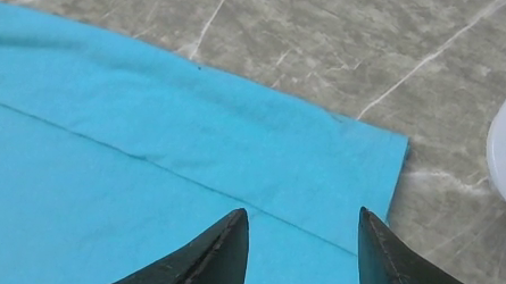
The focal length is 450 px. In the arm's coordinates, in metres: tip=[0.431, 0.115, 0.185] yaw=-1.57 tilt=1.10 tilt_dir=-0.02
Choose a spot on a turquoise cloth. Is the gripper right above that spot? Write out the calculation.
Turquoise cloth: at (97, 149)
Going straight down, the gripper lands at: (301, 247)
Error right in the picture ≈ -0.150 m
Error up in the picture ≈ 0.068 m
Picture right, in the arm's axes = (cos(yaw), sin(yaw)) = (cos(-1.57), sin(-1.57)) = (0.001, -1.000)
Picture up, in the arm's axes = (-sin(yaw), cos(yaw)) = (1.000, 0.001)
Move = error right × picture right + error up × picture up = -0.150 × (0.001, -1.000) + 0.068 × (1.000, 0.001) = (0.068, 0.150) m
Goal = tip + move = (0.431, 0.115) + (0.068, 0.150) = (0.499, 0.265) m
Length of the move = √(0.068² + 0.150²) = 0.165 m
Lined up (within 0.02 m)? 0.165 ≥ 0.02, so no
